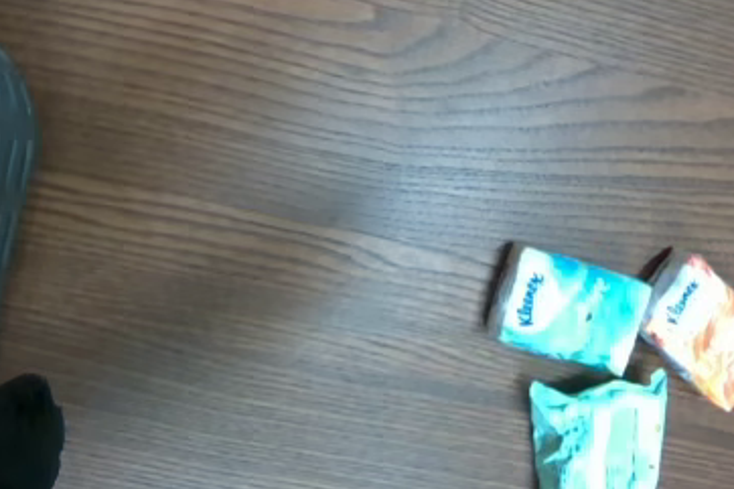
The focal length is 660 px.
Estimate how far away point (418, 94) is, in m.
0.36
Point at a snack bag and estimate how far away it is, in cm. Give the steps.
Pixel: (597, 427)
Edge pixels: (537, 459), (660, 457)
Span in pixels = √((660 − 537)² + (459 − 457)²) = 123 px
Actual span ≈ 6.7 cm
Distance = focal length × actual span / span in pixels = 660 × 6.7 / 123 = 36.0 cm
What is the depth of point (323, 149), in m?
0.35
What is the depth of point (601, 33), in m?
0.38
